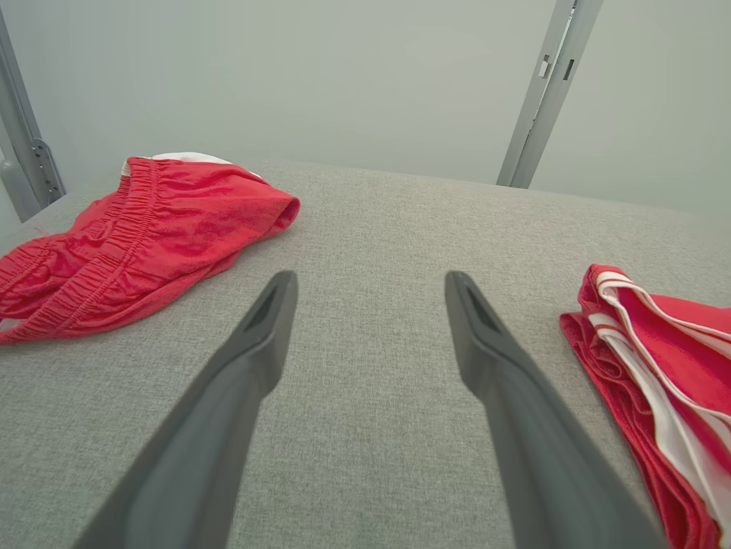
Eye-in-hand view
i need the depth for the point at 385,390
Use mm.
Somewhere near 213 mm.
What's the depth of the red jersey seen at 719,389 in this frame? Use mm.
I'd say 207 mm.
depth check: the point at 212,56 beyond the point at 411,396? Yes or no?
yes
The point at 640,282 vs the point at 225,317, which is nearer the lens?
Pretty sure it's the point at 225,317.
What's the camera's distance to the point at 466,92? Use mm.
Its depth is about 690 mm.
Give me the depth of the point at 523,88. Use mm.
About 687 mm.
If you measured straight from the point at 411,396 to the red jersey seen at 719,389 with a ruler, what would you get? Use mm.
It's about 173 mm.
